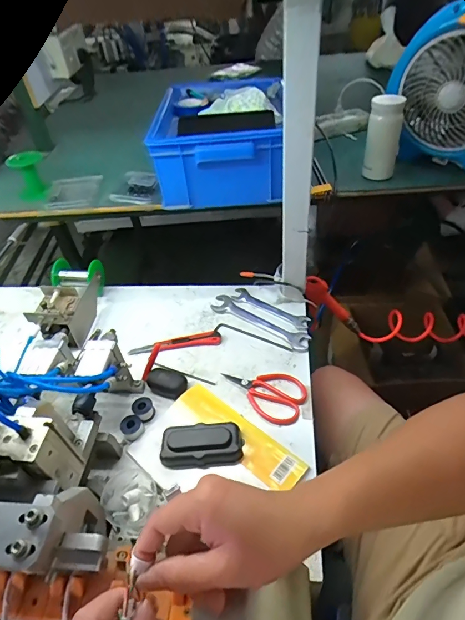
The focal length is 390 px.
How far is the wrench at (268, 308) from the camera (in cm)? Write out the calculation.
Edge pixels: (235, 292), (309, 325)
Physical size across the line of sight: about 14.7 cm
Size in the image = sqrt((309 - 235)^2 + (325 - 292)^2) = 81 px
Depth = focal length * physical size / size in the image = 390 * 14.7 / 81 = 70.8 cm
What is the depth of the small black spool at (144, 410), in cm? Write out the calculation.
Edge pixels: (135, 400), (153, 417)
Physical size across the line of sight: about 3.7 cm
Size in the image = sqrt((153 - 135)^2 + (417 - 400)^2) = 25 px
Depth = focal length * physical size / size in the image = 390 * 3.7 / 25 = 57.7 cm
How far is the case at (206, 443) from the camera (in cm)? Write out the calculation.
Edge pixels: (161, 447), (243, 444)
Physical size across the line of sight: about 11.0 cm
Size in the image = sqrt((243 - 161)^2 + (447 - 444)^2) = 82 px
Depth = focal length * physical size / size in the image = 390 * 11.0 / 82 = 52.3 cm
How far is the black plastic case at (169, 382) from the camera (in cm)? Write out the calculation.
Edge pixels: (147, 377), (186, 389)
Physical size across the line of sight: about 6.3 cm
Size in the image = sqrt((186 - 147)^2 + (389 - 377)^2) = 41 px
Depth = focal length * physical size / size in the image = 390 * 6.3 / 41 = 59.9 cm
